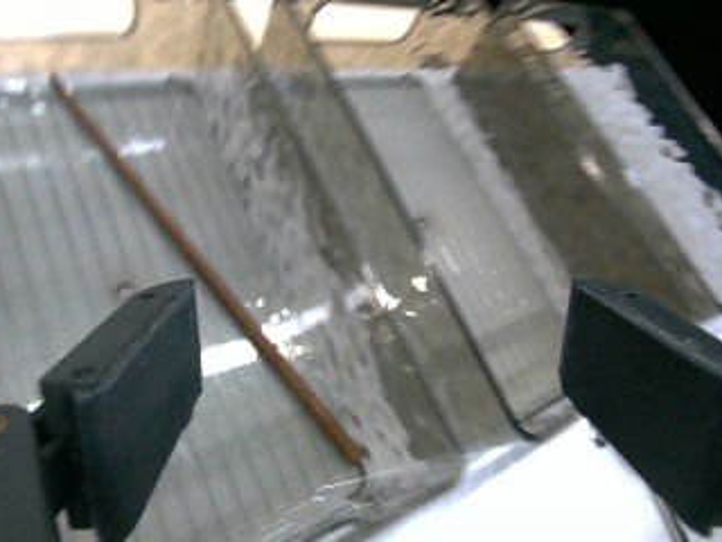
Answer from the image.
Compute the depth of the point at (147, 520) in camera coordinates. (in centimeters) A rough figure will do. 19 cm
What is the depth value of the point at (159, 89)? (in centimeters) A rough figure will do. 28 cm
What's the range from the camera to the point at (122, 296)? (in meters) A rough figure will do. 0.22 m
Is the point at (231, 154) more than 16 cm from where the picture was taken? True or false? True
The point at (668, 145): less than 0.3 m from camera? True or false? False
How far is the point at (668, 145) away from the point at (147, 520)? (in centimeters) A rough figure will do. 47 cm
